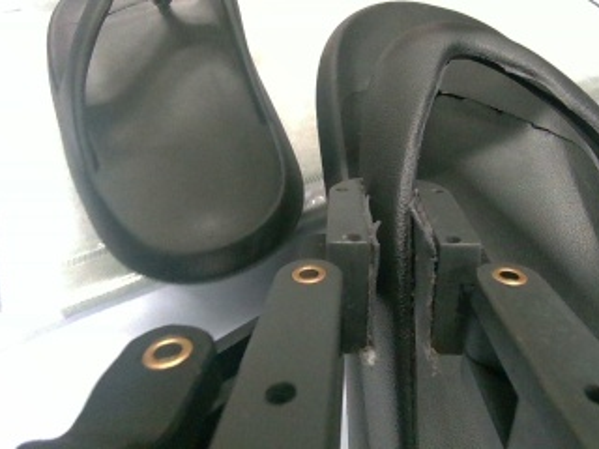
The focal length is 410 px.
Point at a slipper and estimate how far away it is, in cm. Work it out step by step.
Position in the image: (182, 159)
Edges: (70, 166), (264, 91)
Apparent size = sqrt((264 - 70)^2 + (166 - 91)^2) = 208 px
Real size: about 9.2 cm
Depth = focal length * real size / apparent size = 410 * 9.2 / 208 = 18.1 cm
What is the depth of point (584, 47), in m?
0.314
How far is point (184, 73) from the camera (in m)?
0.220
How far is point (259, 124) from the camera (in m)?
0.196
